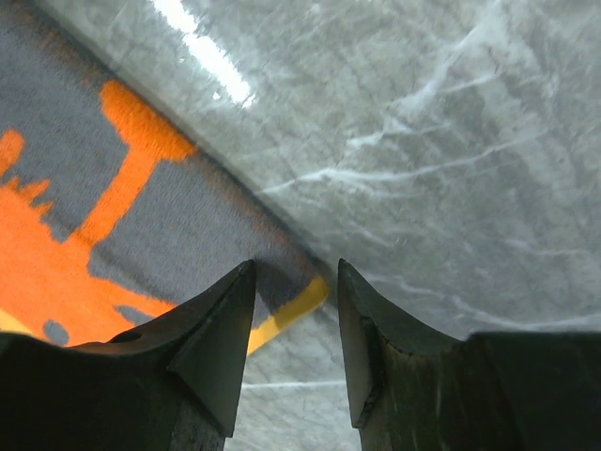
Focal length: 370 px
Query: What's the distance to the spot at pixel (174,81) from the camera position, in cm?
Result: 13.7 centimeters
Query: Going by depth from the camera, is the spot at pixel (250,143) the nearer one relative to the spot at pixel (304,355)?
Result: yes
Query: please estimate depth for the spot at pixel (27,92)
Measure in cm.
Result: 14.7 centimeters
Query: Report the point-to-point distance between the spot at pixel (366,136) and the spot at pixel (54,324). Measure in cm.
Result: 19.6 centimeters
